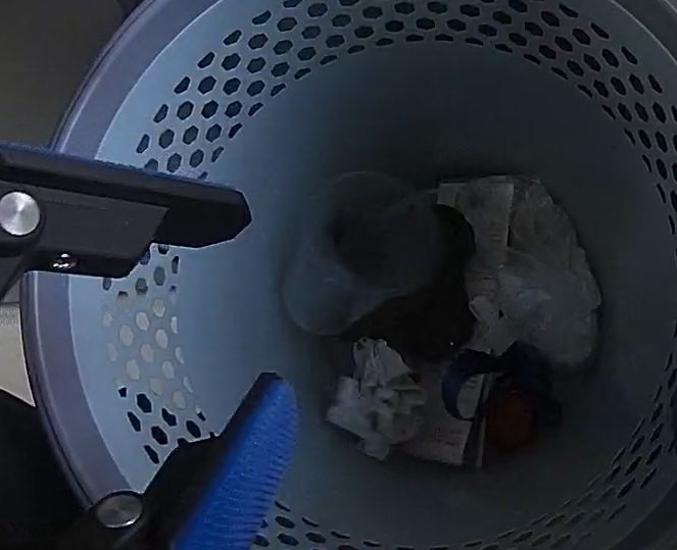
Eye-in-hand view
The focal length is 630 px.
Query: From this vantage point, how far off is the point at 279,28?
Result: approximately 258 mm
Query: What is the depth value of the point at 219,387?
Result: approximately 298 mm
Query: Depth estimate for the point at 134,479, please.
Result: approximately 209 mm
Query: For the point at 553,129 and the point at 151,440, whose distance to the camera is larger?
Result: the point at 553,129
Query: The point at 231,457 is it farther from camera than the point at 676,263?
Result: no
